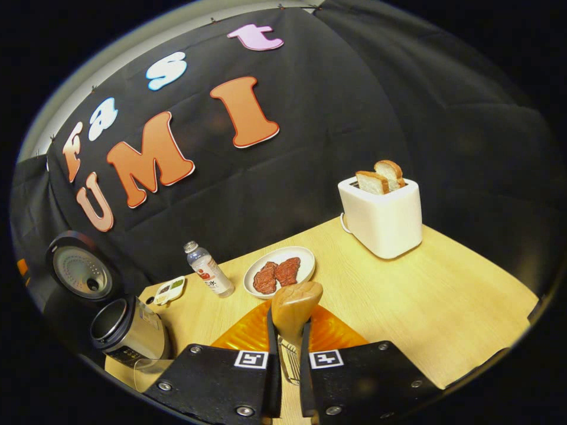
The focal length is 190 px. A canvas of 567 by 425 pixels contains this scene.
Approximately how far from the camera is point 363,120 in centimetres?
56.5

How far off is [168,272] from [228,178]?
1.846ft

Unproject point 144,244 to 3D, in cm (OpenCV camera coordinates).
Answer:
(-59.7, 15.2, 64.9)

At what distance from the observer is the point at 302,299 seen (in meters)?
0.085

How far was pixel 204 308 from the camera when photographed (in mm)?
415

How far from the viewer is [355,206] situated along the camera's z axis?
369 mm

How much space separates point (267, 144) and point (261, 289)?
483mm

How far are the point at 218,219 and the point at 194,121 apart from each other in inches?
15.71

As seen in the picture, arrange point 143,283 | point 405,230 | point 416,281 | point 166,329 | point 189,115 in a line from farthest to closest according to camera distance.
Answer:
1. point 143,283
2. point 189,115
3. point 166,329
4. point 405,230
5. point 416,281

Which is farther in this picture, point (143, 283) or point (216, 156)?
point (143, 283)

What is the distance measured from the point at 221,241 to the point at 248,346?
643mm

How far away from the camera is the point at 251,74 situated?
1.582ft

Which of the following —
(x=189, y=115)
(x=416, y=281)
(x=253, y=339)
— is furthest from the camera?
(x=189, y=115)

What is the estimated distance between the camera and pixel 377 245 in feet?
1.074

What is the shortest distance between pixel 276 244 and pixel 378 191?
403 millimetres

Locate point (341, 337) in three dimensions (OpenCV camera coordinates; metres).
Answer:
(0.030, 0.073, 0.075)

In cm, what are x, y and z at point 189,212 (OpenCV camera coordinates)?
(-33.6, -0.3, 62.1)

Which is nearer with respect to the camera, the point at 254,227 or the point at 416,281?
the point at 416,281

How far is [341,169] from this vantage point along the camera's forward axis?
626 mm

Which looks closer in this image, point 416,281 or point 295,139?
point 416,281

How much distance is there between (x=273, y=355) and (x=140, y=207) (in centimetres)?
77.1

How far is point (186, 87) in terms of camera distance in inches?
18.19

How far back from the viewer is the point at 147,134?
49.4 centimetres
